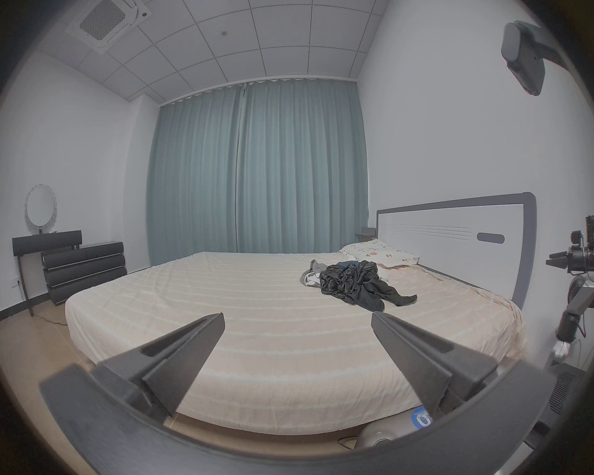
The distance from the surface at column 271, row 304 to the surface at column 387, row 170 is 5.3 ft.
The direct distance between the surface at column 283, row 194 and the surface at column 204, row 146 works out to 4.5 ft.
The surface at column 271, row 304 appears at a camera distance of 2.0 ft.
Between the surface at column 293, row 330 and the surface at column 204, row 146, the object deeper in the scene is the surface at column 204, row 146.
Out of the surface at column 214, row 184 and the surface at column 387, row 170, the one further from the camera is the surface at column 214, row 184.
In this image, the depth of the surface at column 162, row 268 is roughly 3.2 ft.
